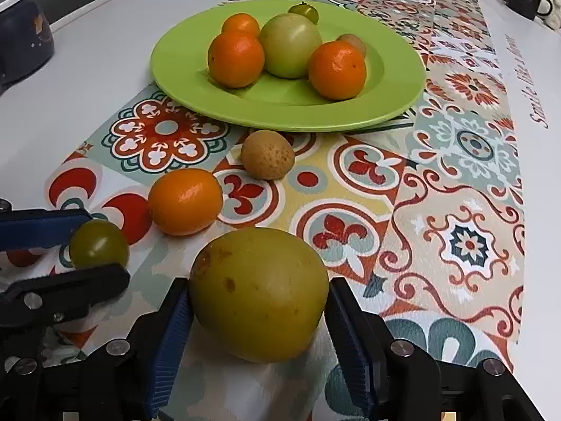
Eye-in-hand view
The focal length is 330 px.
- the spot where the yellow fruit at <258, 285> is: what camera-relative move (left/right, up/down, forward/back) gets the green plate at <188, 45> there? [m]
- right by 0.061 metres, down by 0.155 metres and back by 0.161 metres
- Is the yellow fruit at <258, 285> too wide for a parallel gripper with a 0.08 metres stroke? True or false?
- false
